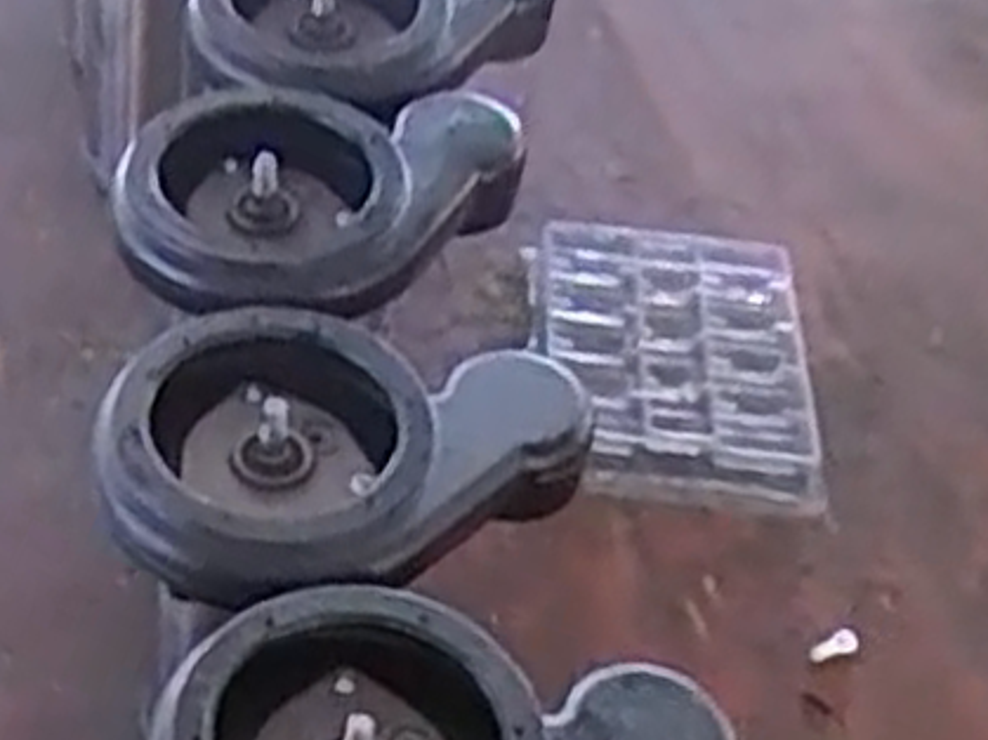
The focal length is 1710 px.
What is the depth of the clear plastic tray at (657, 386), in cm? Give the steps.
Edges: (528, 345), (805, 345)
Physical size ≈ 14.0 cm
Apparent size = 805 - 528 = 277 px
Depth = focal length × physical size / apparent size = 1710 × 14.0 / 277 = 86.4 cm
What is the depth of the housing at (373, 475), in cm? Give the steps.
Edges: (95, 478), (591, 409)
Physical size ≈ 17.0 cm
Apparent size = √((591 - 95)² + (478 - 409)²) = 501 px
Depth = focal length × physical size / apparent size = 1710 × 17.0 / 501 = 58.0 cm
